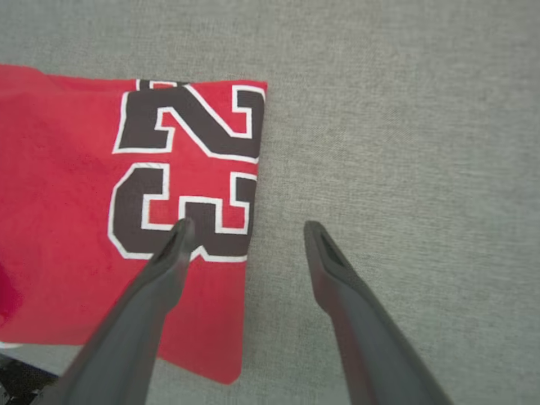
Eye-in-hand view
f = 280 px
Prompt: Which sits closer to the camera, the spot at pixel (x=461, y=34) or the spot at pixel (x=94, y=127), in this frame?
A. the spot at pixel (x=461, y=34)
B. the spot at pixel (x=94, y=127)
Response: B

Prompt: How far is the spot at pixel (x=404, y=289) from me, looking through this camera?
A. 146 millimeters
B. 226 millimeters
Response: A

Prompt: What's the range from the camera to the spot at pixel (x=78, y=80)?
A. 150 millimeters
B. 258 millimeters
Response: A

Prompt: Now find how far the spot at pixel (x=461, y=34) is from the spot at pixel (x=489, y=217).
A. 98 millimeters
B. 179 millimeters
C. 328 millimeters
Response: A

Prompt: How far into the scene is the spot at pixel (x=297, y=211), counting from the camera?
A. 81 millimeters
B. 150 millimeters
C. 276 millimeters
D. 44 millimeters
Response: B

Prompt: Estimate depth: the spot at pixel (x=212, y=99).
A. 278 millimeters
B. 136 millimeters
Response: B

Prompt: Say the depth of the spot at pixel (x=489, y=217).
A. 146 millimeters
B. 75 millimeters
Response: A

